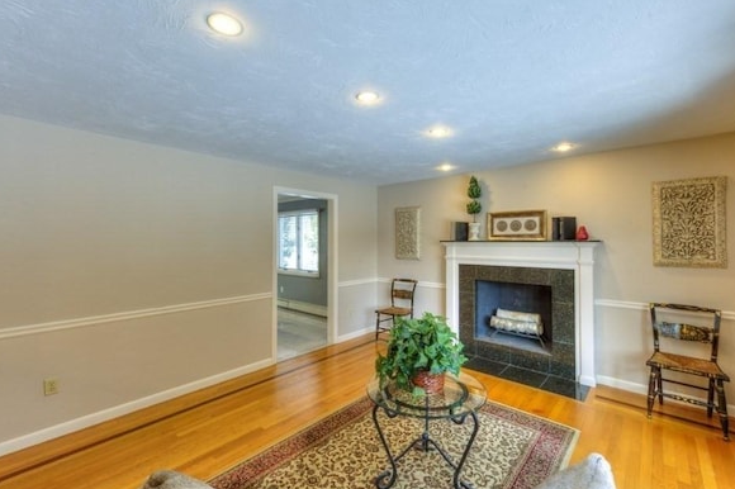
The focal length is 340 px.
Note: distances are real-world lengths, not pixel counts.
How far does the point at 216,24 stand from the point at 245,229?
260 cm

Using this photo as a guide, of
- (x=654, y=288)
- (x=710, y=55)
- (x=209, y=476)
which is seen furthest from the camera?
(x=654, y=288)

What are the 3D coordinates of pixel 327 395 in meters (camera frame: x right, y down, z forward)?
(-0.37, 1.41, 3.21)

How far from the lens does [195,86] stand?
1952mm

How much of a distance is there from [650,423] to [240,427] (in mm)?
3248

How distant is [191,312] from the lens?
3.37 m

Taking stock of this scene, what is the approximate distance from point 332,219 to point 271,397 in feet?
7.89

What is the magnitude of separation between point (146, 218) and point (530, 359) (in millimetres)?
4119

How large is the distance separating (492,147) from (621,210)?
1.45 m

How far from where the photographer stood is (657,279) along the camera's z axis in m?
3.06

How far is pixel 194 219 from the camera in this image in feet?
11.1

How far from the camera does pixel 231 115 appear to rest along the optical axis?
7.84 feet

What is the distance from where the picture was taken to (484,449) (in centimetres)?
236

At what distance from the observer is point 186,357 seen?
3.34 meters

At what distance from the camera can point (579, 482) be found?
0.92m

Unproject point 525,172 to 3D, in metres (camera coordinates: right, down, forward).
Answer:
(1.85, -0.84, 3.88)

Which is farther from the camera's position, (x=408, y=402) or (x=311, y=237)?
(x=311, y=237)

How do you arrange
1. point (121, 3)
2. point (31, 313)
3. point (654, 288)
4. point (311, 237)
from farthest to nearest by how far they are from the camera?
point (311, 237), point (654, 288), point (31, 313), point (121, 3)

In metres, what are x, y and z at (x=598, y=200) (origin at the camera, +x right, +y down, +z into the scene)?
(2.38, -0.45, 3.39)

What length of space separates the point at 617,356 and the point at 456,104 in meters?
2.99

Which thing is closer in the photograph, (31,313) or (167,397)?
(31,313)

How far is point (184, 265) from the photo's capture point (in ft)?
10.9

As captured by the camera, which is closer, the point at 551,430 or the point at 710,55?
the point at 710,55
